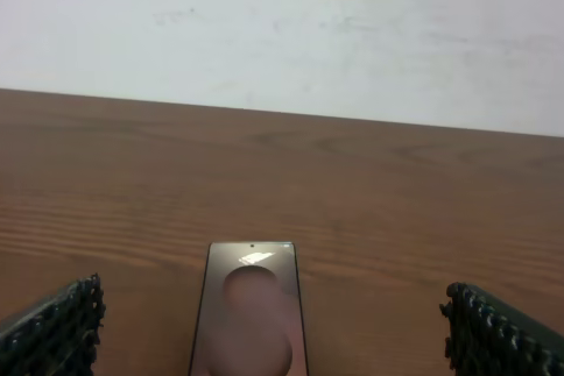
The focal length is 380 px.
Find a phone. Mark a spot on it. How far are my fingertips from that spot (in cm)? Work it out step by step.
Where the fingertips would meet: pixel (279, 303), depth ≈ 9.5 cm
Phone: pixel (248, 341), depth ≈ 26.3 cm
Forward = object depth − fingertip depth = 26.3 − 9.5 = 16.8 cm
Right of the fingertips ≈ -2.3 cm
Down from the fingertips ≈ 8.7 cm
Straight-line distance = √(forward² + right² + down²) = √(16.8² + (-2.3)² + 8.7²) = 19.1 cm
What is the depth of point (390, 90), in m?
0.586
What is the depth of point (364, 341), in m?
0.272
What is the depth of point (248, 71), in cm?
57.0
